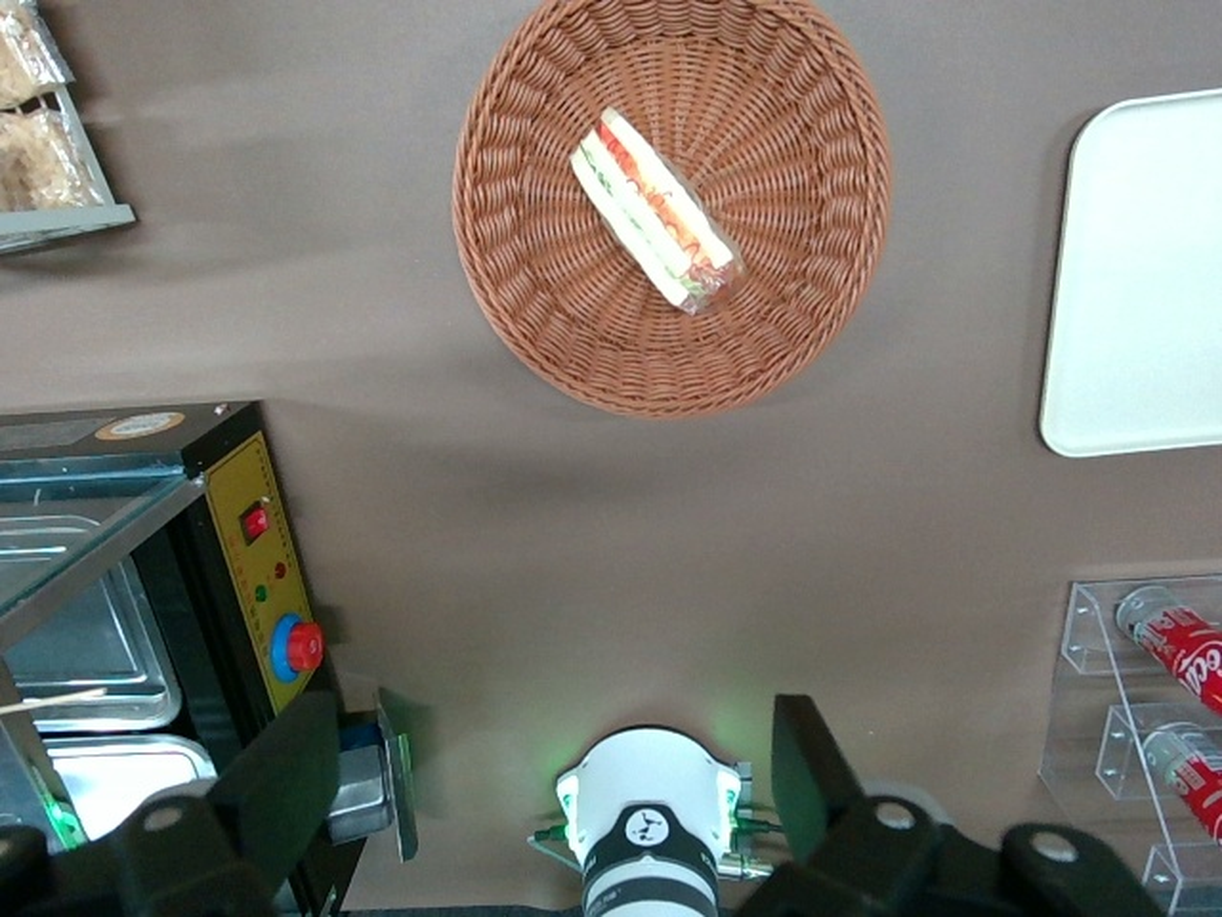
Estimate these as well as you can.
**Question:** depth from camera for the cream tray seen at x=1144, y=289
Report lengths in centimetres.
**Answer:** I'd estimate 56.0 centimetres.

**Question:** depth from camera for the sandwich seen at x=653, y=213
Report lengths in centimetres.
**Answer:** I'd estimate 45.9 centimetres.

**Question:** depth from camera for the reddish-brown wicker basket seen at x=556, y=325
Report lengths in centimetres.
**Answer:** I'd estimate 56.4 centimetres.

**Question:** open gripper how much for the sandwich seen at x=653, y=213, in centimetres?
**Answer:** About 5.1 centimetres.

